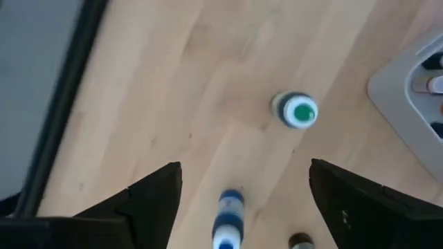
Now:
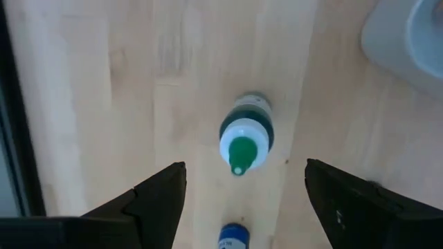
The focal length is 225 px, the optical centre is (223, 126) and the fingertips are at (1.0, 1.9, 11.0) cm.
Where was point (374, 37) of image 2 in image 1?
[379, 86]
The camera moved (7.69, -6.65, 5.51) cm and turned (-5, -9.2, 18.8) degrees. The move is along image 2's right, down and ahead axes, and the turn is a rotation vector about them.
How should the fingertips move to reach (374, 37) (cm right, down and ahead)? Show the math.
In image 1: (379, 86)
Lens distortion: small
Corrected for the turn = (379, 86) rotated by (5, 9.2, -18.8) degrees = (416, -5)
Shift in x = 416 - 374 = 42 px
Pixels from centre = 416 - 223 = 193 px
Depth = (focal length * move right - pixels from centre * move ahead) / shift = (225 * 7.69 - 193 * 5.51) / 42 = (1730.25 - 1063.43) / 42 = 666.82 / 42 = 15.9 cm
Right of the camera ≈ 10.8 cm
Down from the camera ≈ -6.4 cm
From the fingertips = (right, down, depth) - fingertips = (10.8, -6.4, 15.9) - (1.0, 1.9, 11.0) = (9.8, -8.3, 4.9) cm
Between the fingers? no
